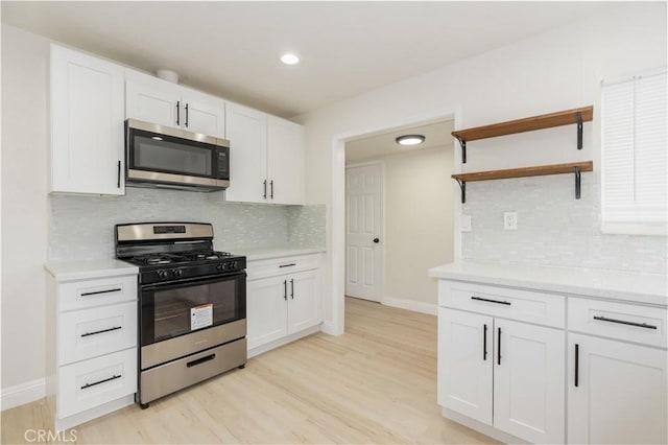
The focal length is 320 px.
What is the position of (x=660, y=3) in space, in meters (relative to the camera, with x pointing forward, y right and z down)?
(1.70, 1.72, -1.16)

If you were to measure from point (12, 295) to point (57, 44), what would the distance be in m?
1.68

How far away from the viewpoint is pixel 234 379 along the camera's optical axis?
7.89 ft

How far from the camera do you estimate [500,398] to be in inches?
66.2

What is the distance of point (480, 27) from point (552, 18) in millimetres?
395

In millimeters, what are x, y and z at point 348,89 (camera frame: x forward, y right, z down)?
(2951, 130, -1225)

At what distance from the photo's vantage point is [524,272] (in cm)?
182

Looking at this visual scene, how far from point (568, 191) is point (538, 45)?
3.16 ft

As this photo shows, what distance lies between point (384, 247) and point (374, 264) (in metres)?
0.32

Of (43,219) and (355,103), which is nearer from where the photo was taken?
(43,219)

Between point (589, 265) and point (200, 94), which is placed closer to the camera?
point (589, 265)

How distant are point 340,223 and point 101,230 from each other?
6.67 feet

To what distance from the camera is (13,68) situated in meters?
2.03

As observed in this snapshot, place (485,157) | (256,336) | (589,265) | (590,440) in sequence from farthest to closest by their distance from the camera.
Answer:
(256,336) → (485,157) → (589,265) → (590,440)

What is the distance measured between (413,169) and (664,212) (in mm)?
2903

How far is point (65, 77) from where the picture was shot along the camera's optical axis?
1.94 meters

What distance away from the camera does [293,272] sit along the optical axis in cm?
311

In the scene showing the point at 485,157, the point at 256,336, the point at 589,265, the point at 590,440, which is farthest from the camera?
the point at 256,336

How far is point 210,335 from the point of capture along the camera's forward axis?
2.34m

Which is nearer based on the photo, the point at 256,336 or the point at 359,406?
the point at 359,406

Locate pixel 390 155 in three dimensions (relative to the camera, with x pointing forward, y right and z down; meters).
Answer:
(4.66, 0.83, -0.98)

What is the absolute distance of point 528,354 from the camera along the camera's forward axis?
160 centimetres

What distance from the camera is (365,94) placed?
3.02 metres
